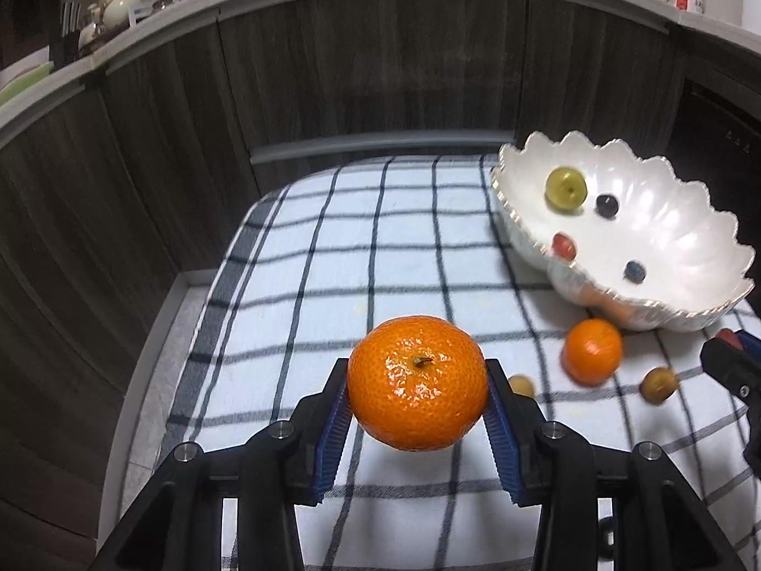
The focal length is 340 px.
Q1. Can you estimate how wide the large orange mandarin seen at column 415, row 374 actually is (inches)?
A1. About 1.7 inches

